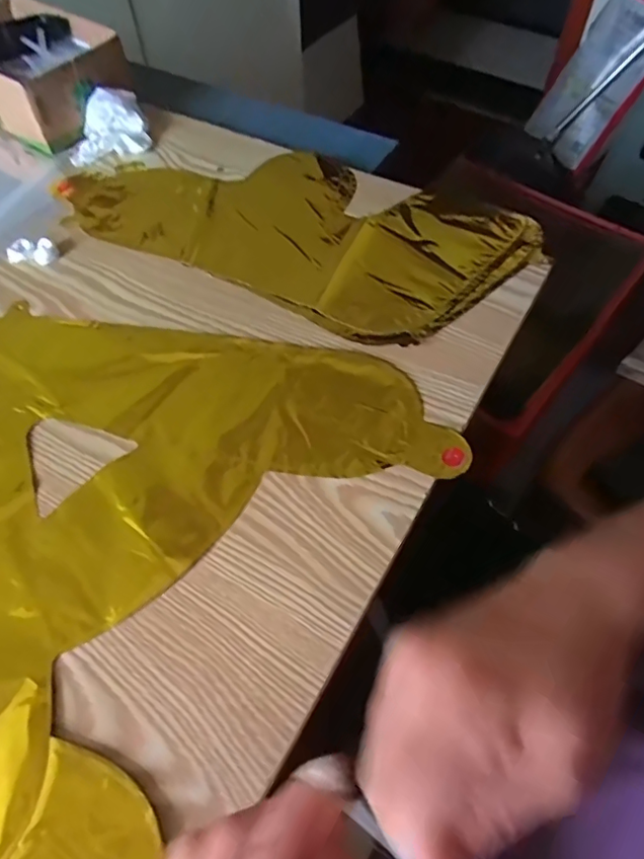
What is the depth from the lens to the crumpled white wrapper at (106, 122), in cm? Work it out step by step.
Edges: (74, 147), (151, 147)
Real span across the view ≈ 7.9 cm
Apparent span = 151 - 74 = 77 px
Focal length ≈ 570 px
Depth = focal length × real span / apparent span = 570 × 7.9 / 77 = 58.5 cm
